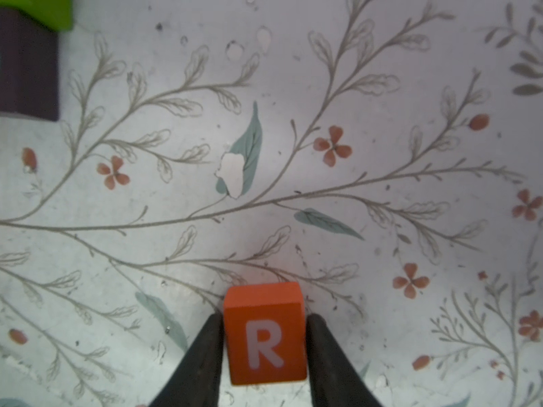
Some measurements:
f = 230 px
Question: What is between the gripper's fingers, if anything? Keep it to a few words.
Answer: An orange block marked R

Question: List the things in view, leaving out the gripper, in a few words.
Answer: Orange block, dark block, green object, patterned surface

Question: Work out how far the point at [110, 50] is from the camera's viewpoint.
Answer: 8.4 cm

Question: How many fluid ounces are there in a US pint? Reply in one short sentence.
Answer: There are 16 US fluid ounces in a US pint.

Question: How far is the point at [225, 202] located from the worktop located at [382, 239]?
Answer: 6.7 cm

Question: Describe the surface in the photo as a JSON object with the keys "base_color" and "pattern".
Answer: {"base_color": "white", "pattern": "leafy vines with small flowers"}

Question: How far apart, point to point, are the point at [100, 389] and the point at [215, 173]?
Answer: 10.5 cm

